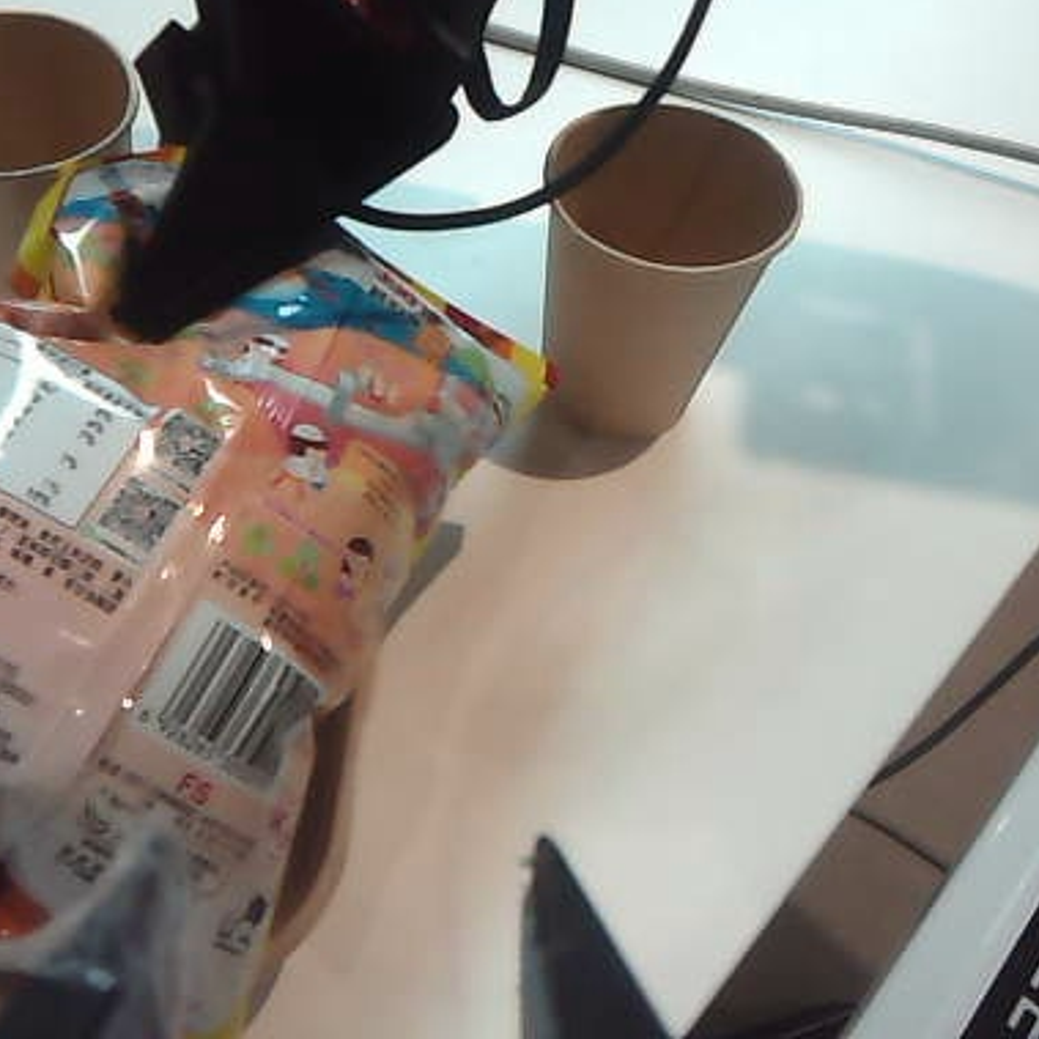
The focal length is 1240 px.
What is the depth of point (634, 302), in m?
0.354
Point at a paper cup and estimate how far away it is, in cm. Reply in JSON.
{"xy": [727, 196], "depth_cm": 39.4}
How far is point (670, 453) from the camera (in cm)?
41.8
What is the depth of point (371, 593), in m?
0.261
